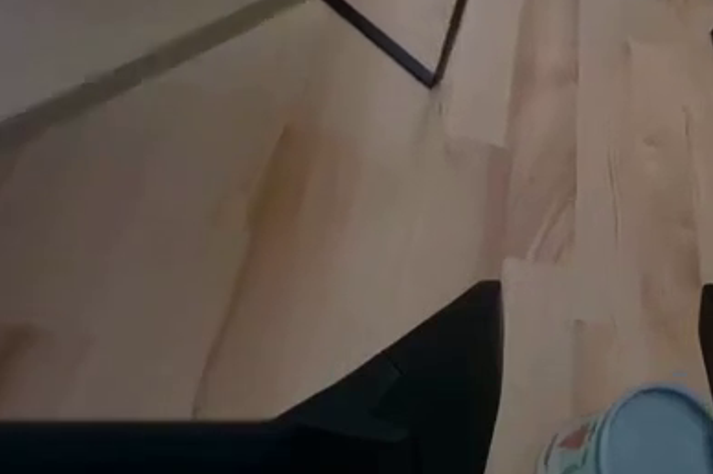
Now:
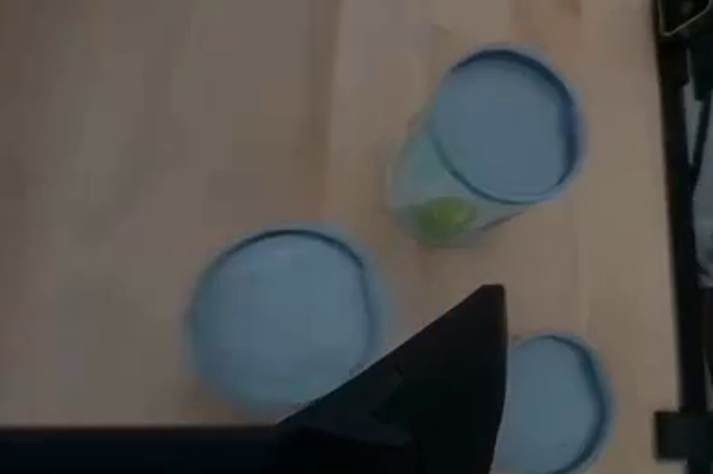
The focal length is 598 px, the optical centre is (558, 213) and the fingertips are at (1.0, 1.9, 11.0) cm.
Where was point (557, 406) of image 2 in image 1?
out of view
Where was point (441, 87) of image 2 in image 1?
[605, 425]
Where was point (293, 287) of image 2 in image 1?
out of view
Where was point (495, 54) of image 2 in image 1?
[649, 391]
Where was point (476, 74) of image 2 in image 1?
[632, 411]
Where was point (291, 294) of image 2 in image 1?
out of view
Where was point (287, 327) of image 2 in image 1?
out of view
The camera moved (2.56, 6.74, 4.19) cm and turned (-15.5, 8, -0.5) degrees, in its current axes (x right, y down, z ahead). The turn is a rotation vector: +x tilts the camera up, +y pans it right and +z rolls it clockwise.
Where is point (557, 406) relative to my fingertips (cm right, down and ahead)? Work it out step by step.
Match in image 1: out of view, so can't triangulate
Depth ≈ 26.5 cm
Right of the camera = (x − centre x) × depth / focal length = (557 − 558) × 26.5 / 598 = 0.0 cm
Down from the camera = (y − centre y) × depth / focal length = (406 − 213) × 26.5 / 598 = 8.6 cm
Offset = (right, down, depth) − fingertips = (0.0, 8.6, 26.5) − (1.0, 1.9, 11.0) = (-1.0, 6.7, 15.5) cm
Would closing now pinch that exact spot? no
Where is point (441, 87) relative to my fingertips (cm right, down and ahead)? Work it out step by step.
Match in image 1: (605, 425)
Lens distortion: small
Without the rotation = (605, 425) rotated by (15.5, -8, 0.5) degrees = (520, 255)
Disparity in y = 255 − 87 = 168 px
Pixels from centre = 255 − 213 = 42 px
Depth = (focal length × move down − pixels from centre × move ahead) / disparity = (598 × 6.74 − 42 × 4.19) / 168 = (4030.52 − 175.98) / 168 = 3854.54 / 168 = 22.9 cm
Right of the camera = (x − centre x) × depth / focal length = (441 − 558) × 22.9 / 598 = -4.5 cm
Down from the camera = (y − centre y) × depth / focal length = (87 − 213) × 22.9 / 598 = -4.8 cm
Offset = (right, down, depth) − fingertips = (-4.5, -4.8, 22.9) − (1.0, 1.9, 11.0) = (-5.5, -6.7, 11.9) cm
Would closing now pinch that exact spot? no
